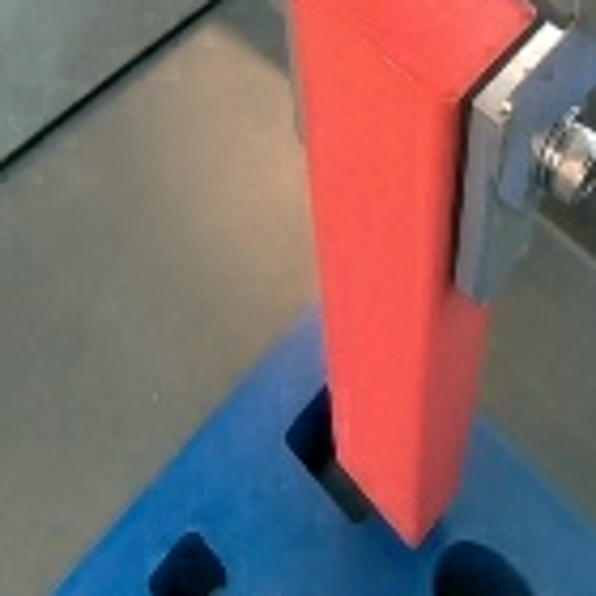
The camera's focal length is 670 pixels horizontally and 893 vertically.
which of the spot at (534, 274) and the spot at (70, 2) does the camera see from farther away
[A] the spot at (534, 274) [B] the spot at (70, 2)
B
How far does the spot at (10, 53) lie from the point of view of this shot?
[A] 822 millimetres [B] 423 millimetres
B
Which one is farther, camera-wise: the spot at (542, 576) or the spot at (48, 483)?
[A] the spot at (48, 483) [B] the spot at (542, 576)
A
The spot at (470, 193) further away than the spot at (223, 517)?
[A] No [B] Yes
A
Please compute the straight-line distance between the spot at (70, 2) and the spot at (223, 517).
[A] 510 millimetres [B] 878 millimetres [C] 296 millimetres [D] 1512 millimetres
C
